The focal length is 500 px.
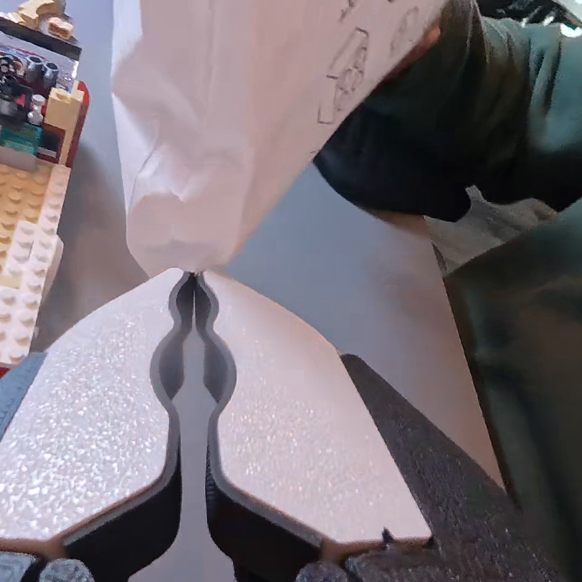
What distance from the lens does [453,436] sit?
27.9 centimetres

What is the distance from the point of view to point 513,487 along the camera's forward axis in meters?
0.28

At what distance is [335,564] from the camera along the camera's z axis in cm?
6.3

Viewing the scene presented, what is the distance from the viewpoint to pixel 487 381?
1.076ft

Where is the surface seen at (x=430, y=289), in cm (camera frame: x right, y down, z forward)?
(8.9, 0.1, 36.6)

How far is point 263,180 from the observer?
0.359ft

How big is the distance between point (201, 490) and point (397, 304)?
0.19m

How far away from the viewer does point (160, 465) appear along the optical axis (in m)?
0.07

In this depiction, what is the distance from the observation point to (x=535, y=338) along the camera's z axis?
1.053 feet

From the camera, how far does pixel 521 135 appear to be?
0.44 meters

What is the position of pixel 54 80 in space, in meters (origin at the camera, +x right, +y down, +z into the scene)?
(-0.115, -0.101, 0.226)

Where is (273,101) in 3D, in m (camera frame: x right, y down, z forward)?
(-0.005, -0.037, 0.101)

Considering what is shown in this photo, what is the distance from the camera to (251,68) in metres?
0.09
